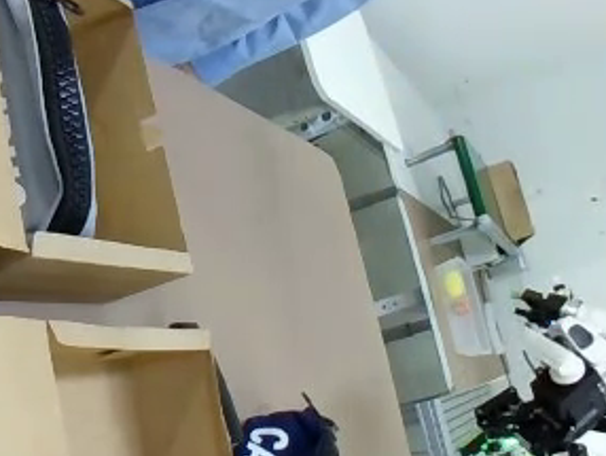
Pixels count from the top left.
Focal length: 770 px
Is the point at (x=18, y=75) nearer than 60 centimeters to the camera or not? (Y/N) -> Y.
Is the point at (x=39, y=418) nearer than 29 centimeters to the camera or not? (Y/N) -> N.
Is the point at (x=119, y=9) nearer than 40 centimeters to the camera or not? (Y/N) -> N.
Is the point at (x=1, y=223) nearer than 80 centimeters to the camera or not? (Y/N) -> Y.
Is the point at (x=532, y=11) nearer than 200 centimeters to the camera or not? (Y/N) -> N.
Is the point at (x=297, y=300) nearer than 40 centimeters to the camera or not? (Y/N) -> N.
